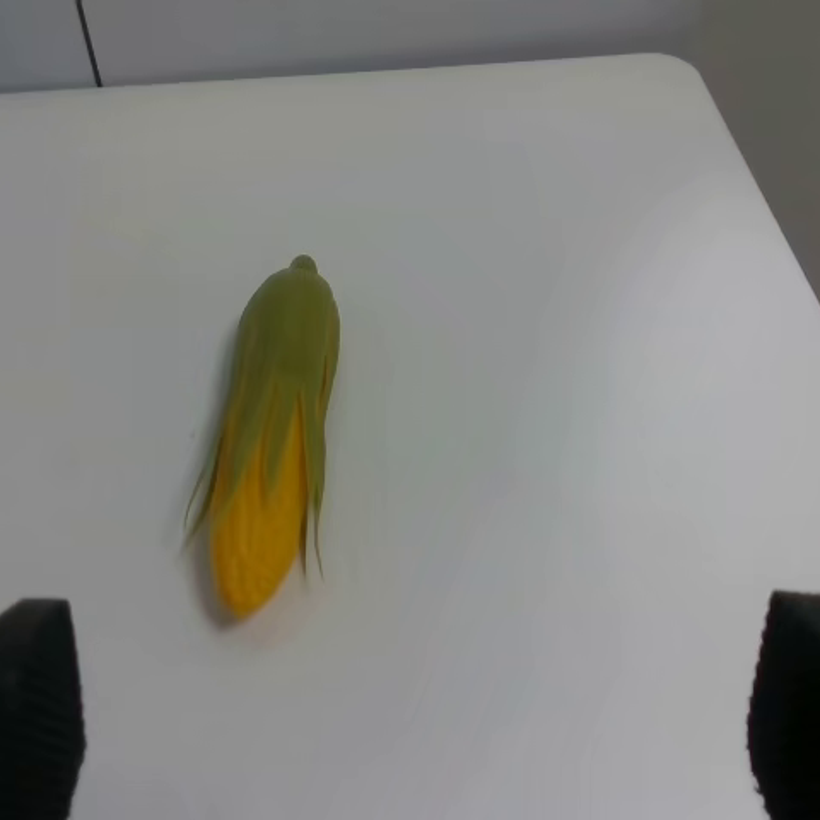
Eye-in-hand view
Ignoring sideways offset, the corn is ahead of the fingertips along the gripper's axis by 0.292 meters.
Compared with the jaws, the corn is off to the left.
